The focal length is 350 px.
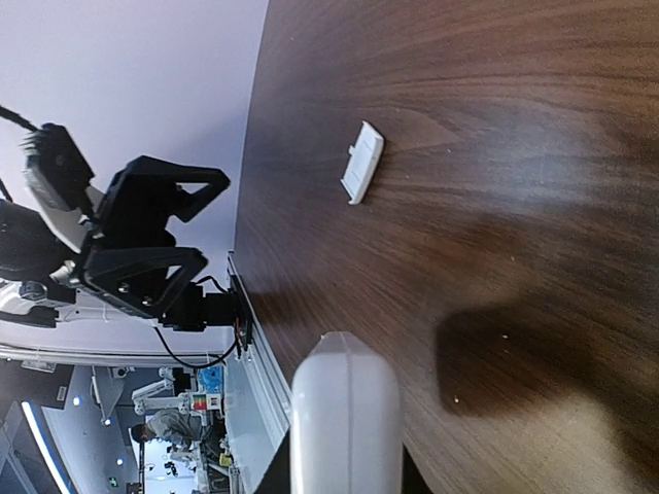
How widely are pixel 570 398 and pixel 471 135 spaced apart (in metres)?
0.12

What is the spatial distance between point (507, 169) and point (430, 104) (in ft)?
0.21

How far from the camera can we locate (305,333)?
0.32 meters

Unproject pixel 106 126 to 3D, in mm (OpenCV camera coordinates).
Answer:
(-494, -258, 617)

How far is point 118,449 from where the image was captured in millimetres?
3592

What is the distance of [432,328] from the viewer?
0.537ft

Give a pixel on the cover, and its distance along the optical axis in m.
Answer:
(362, 163), 0.230 m

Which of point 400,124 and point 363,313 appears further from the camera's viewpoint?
point 363,313

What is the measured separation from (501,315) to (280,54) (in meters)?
0.48

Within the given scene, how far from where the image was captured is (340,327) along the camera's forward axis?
0.26 metres

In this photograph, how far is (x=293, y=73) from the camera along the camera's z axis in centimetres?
39.1

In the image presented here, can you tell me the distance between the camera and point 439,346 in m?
0.16

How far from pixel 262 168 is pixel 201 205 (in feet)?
0.91

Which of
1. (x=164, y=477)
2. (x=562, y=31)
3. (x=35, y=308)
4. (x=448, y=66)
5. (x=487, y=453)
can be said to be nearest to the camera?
(x=562, y=31)

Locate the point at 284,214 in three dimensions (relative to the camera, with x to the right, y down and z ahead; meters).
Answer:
(-0.056, -0.034, 0.395)

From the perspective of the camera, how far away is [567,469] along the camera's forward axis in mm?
87

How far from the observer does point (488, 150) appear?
13.4 cm

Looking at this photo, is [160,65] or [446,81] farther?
[160,65]
